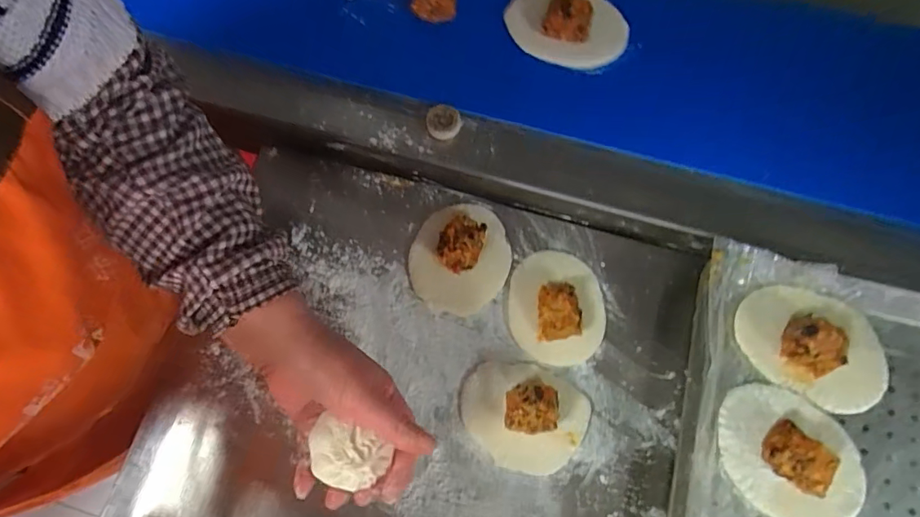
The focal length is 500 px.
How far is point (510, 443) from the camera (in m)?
0.385
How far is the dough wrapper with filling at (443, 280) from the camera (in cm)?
44.4
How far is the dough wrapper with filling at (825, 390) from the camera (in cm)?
38.2
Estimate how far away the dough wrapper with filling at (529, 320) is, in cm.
43.2
